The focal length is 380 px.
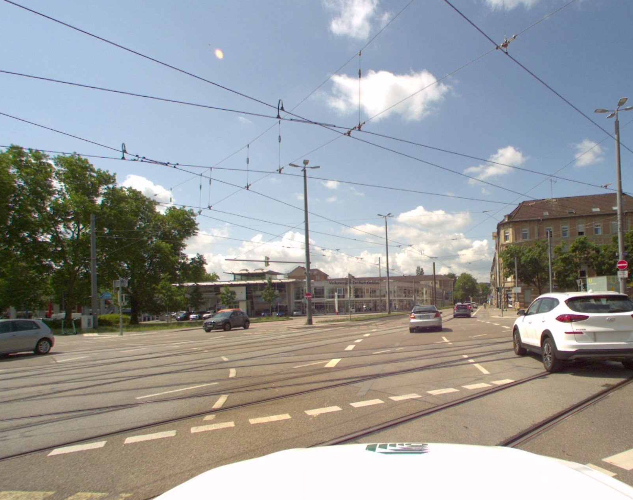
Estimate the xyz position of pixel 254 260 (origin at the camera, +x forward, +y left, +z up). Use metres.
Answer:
(35.93, 5.16, -1.07)

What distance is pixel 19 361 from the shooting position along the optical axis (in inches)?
589

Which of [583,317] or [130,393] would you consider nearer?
[583,317]

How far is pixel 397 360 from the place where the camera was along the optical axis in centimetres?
948

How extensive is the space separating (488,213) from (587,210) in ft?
179

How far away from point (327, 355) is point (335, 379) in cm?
378

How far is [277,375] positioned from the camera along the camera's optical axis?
8.30 m

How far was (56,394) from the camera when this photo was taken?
8063mm

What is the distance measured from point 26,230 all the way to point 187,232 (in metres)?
20.7

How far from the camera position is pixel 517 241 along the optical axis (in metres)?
61.8

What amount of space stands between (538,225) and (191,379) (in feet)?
219

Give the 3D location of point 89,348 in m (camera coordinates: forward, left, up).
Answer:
(18.84, 9.79, -4.46)

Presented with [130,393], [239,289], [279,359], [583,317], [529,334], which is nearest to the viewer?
[583,317]

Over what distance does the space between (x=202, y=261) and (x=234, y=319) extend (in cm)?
3190

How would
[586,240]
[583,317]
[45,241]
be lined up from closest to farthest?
[583,317] → [45,241] → [586,240]

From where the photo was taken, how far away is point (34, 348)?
16794 mm

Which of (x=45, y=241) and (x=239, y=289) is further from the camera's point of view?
(x=239, y=289)

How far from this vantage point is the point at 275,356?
1179cm

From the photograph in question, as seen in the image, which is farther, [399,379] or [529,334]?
[529,334]

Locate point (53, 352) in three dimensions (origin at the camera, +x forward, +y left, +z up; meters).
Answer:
(17.69, 10.50, -4.29)

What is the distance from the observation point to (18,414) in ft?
21.2

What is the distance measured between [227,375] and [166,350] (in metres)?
8.66

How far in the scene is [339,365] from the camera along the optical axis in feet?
30.1
